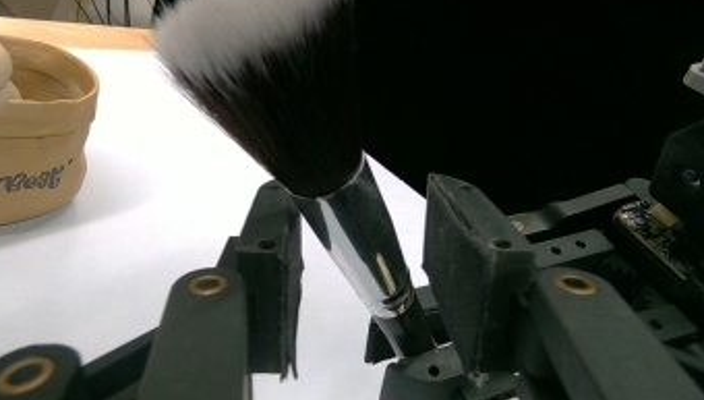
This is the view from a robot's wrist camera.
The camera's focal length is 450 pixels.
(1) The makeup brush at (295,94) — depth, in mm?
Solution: 53 millimeters
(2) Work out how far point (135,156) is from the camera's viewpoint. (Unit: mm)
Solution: 321 millimeters
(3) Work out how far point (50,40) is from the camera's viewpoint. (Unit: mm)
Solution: 423 millimeters
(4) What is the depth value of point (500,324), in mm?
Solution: 82 millimeters
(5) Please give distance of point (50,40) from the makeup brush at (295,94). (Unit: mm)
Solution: 496 millimeters
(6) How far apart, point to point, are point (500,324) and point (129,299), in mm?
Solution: 208 millimeters
